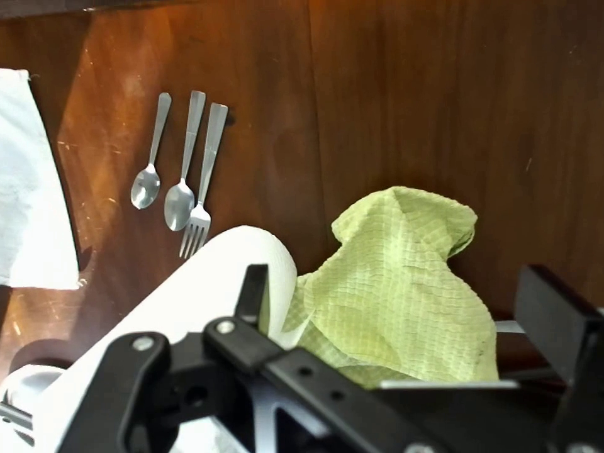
Of pixel (335, 430) and the green cloth near (406, 296), the shallower in depth is pixel (335, 430).
The range offset of pixel (489, 43) beyond pixel (234, 401) is 13.1 inches.
Looking through the camera, pixel (165, 375) is about 4.2 inches away.
Pixel (382, 404) lies at roughly 3.1 inches from the camera.
